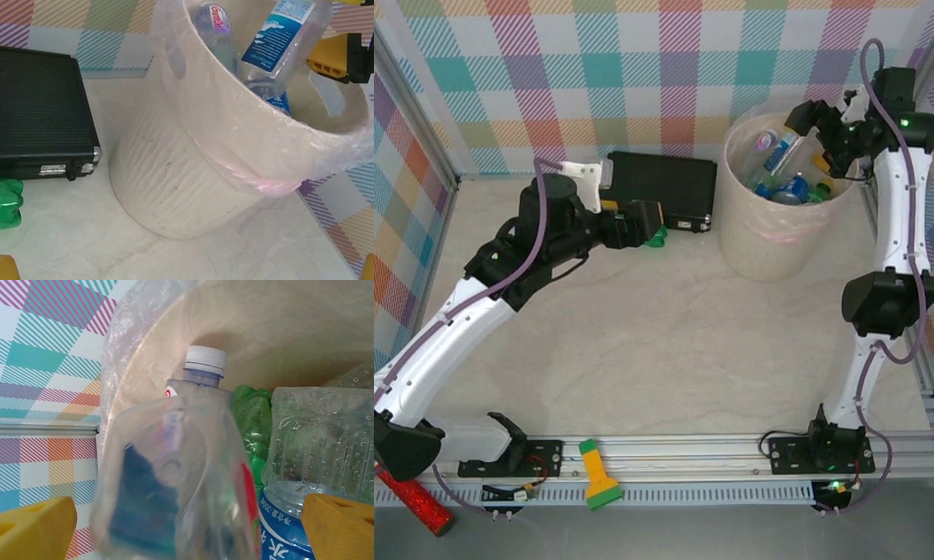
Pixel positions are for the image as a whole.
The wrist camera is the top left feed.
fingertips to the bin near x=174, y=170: 30.5 cm
